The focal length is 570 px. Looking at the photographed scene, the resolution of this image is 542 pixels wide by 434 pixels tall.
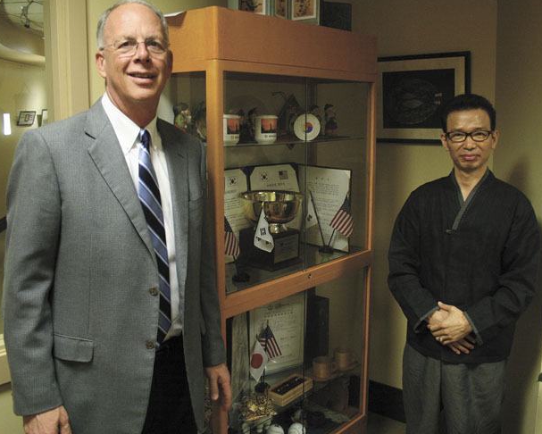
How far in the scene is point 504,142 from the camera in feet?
8.05

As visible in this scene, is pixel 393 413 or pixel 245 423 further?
pixel 393 413

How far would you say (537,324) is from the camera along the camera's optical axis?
2.13 meters

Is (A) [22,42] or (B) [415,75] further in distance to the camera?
(B) [415,75]

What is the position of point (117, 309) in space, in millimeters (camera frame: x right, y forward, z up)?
(-370, 1387, -223)

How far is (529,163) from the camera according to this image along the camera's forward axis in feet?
7.19

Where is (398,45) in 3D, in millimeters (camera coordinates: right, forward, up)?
(627, 2823, 840)

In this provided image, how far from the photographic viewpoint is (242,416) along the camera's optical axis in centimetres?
218

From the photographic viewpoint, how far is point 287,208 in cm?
226

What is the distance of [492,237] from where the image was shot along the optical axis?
200 centimetres

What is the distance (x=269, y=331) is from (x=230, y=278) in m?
0.39

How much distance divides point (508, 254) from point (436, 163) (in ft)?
2.86

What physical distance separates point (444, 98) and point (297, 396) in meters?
1.51

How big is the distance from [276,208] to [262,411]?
2.60 ft

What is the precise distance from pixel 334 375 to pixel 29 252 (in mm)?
1674

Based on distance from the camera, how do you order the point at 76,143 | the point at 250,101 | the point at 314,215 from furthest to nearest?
the point at 314,215 > the point at 250,101 > the point at 76,143

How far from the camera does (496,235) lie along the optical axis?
200cm

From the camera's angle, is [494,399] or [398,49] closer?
[494,399]

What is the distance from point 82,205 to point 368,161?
59.1 inches

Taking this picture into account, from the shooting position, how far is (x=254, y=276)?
2.08 meters

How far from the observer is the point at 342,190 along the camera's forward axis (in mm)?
2495

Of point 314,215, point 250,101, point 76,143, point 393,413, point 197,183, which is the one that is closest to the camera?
point 76,143

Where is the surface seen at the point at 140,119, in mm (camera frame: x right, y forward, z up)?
(-333, 1467, 250)
